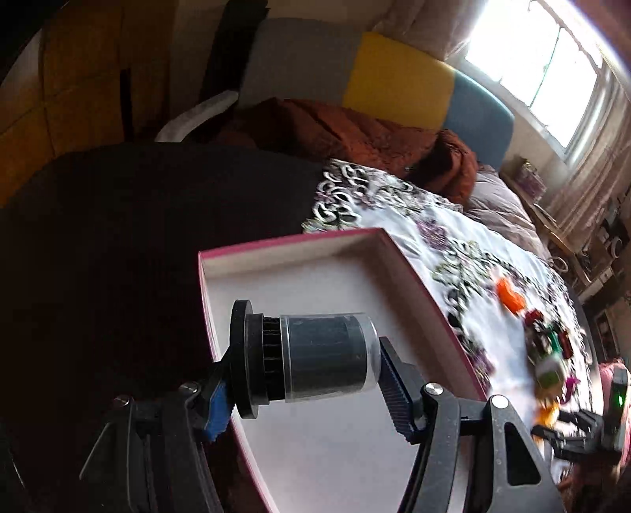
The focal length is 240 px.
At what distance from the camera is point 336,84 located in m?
0.635

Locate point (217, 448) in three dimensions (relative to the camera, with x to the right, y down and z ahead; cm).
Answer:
(-6.4, 11.8, 12.6)

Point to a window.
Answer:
[544, 59]

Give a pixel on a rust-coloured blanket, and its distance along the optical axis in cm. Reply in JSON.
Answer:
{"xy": [355, 138], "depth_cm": 56.4}

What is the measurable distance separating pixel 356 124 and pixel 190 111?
473mm

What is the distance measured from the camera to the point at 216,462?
4.72 inches

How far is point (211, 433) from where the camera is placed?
0.058 metres

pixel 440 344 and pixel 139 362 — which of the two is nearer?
pixel 139 362

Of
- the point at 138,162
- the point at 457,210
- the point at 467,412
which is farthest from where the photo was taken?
the point at 457,210

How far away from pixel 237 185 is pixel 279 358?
0.866ft

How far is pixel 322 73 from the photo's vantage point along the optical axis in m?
0.612

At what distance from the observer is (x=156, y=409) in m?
0.062

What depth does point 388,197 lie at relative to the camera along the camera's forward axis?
1.143ft

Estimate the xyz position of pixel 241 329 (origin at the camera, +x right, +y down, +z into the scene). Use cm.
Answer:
(-2.7, 2.1, 9.2)

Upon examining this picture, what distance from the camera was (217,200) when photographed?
0.268m

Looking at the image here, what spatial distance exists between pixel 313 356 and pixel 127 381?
0.155m

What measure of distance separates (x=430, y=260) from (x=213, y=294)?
266 millimetres

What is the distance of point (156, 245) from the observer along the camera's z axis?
0.698ft

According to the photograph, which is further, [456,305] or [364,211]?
[364,211]

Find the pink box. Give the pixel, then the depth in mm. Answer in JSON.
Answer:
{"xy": [335, 284], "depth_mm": 227}
